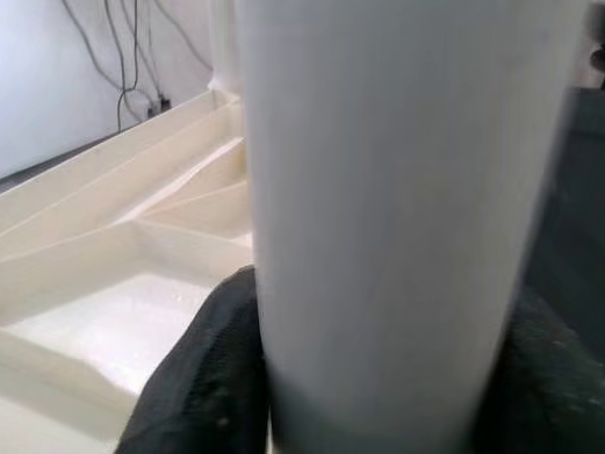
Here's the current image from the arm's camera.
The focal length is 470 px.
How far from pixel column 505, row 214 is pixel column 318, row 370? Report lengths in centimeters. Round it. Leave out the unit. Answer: 3
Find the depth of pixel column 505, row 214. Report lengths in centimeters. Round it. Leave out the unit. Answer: 5
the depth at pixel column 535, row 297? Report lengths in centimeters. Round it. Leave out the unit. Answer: 7
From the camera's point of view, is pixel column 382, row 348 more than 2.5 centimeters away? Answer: Yes.
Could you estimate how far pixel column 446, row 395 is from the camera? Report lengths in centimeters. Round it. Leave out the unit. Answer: 6
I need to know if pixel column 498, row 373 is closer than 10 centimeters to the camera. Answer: Yes.
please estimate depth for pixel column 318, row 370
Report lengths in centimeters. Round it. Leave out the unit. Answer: 6
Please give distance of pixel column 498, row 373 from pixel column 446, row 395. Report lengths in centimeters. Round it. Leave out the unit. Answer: 1
